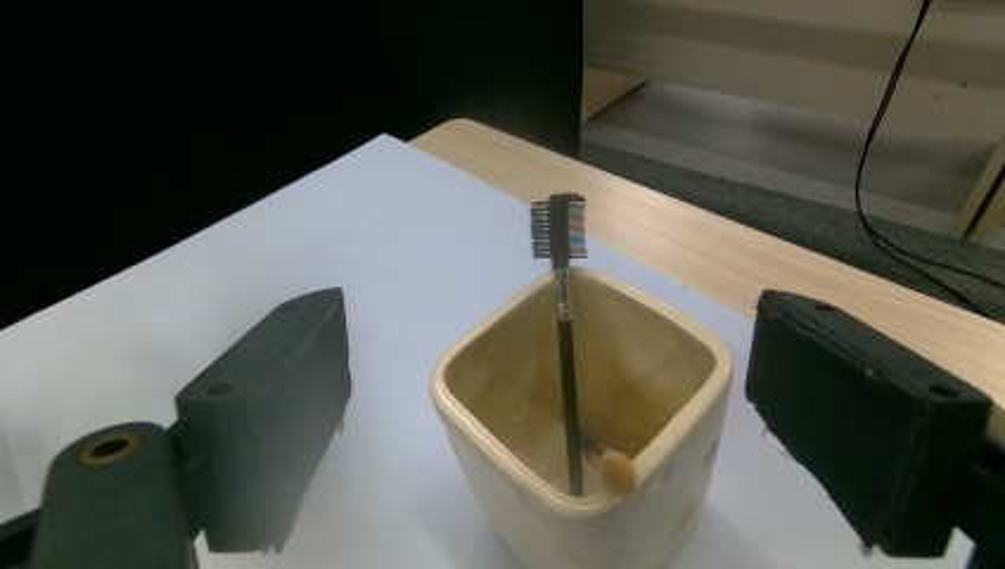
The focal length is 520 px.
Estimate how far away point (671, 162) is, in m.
1.632
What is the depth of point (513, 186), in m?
0.498
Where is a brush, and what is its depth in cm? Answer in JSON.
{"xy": [612, 463], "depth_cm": 11.9}
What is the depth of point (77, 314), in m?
0.432
